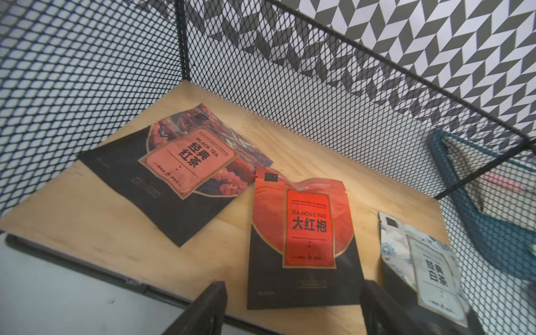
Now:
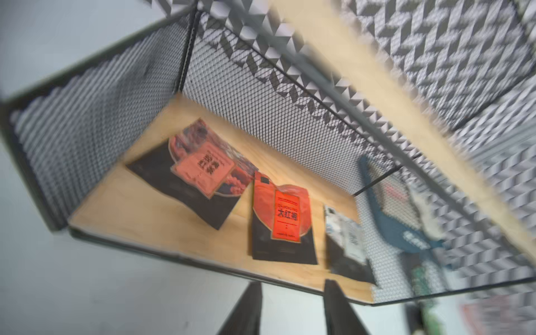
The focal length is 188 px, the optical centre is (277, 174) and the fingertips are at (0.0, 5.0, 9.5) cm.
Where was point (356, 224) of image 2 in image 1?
[440, 245]
